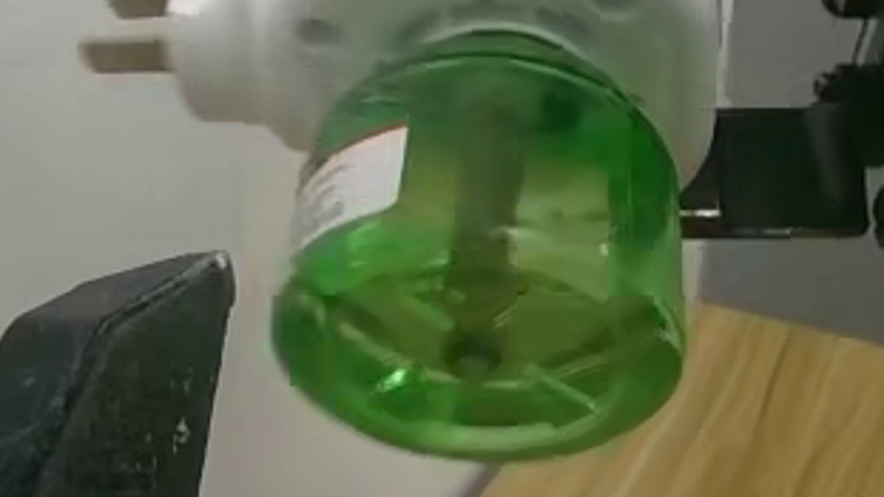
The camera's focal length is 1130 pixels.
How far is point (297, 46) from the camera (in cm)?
11.9
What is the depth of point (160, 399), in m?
0.082
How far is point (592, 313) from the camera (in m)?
0.102
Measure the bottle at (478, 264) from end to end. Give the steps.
Real size ≈ 4.3 cm
Endpoints: (478, 32), (478, 458)
Apparent size = 458 - 32 = 426 px
